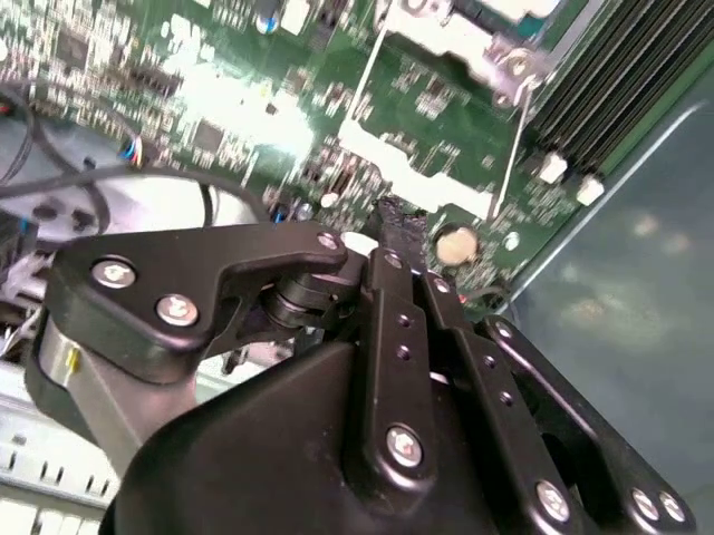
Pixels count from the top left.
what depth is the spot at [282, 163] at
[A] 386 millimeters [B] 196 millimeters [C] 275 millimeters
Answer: B
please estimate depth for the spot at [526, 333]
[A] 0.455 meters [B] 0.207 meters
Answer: B
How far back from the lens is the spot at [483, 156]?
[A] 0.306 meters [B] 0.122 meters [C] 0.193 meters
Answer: C
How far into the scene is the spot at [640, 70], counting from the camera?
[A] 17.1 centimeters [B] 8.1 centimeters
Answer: A
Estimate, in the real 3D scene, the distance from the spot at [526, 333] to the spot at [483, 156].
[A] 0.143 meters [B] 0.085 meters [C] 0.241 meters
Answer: B
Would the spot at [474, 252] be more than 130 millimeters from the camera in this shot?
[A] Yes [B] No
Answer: A
